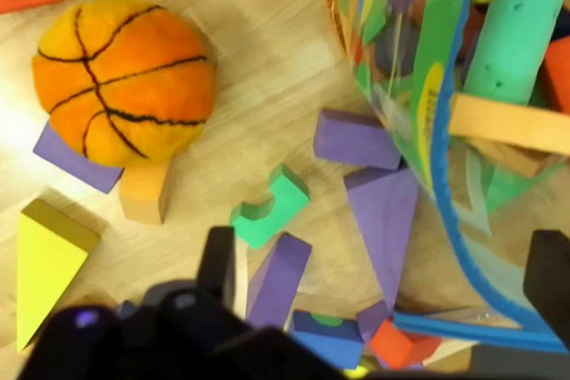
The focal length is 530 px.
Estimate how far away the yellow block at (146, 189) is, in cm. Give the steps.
Real size ≈ 4.3 cm
Opposite edges: (119, 187), (168, 192)
Size in the image = √((168 − 119)² + (192 − 187)²) = 49 px
Distance = focal length × real size / size in the image = 530 × 4.3 / 49 = 46.5 cm
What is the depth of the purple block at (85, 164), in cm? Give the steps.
Real size ≈ 7.4 cm
Opposite edges: (39, 137), (115, 183)
Size in the image = √((115 − 39)² + (183 − 137)²) = 89 px
Distance = focal length × real size / size in the image = 530 × 7.4 / 89 = 44.1 cm
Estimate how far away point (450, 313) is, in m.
0.572
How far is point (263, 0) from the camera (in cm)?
46.2
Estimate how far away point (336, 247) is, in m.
0.549
